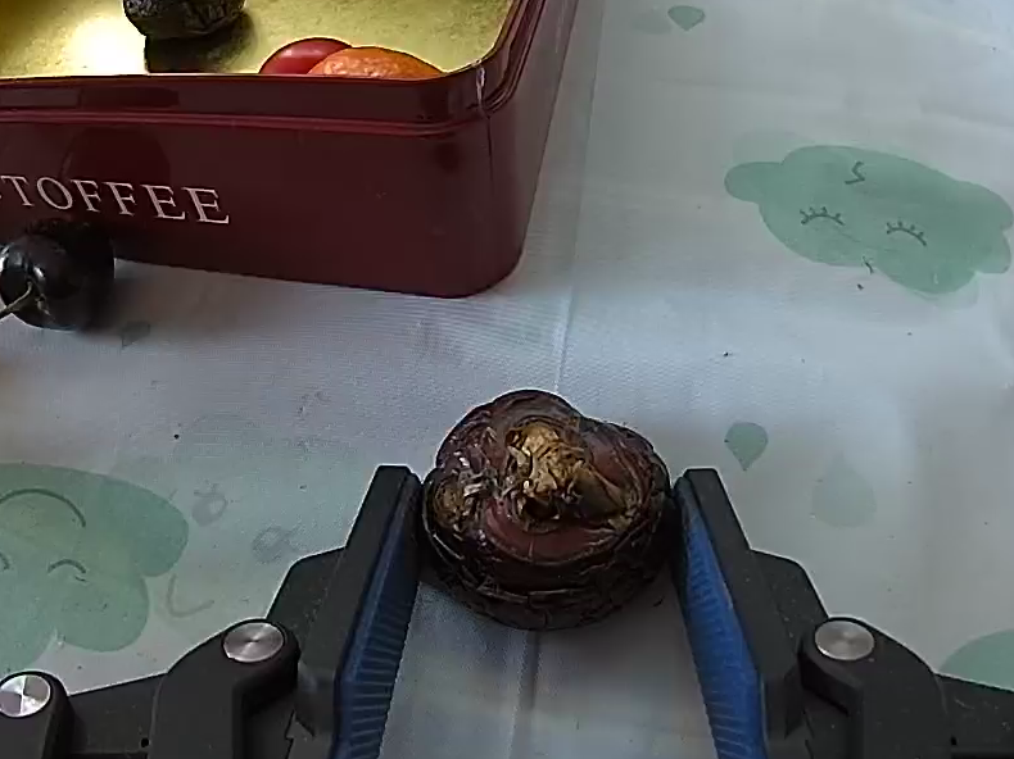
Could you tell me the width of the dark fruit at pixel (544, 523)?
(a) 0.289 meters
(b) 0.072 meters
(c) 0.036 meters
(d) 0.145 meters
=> c
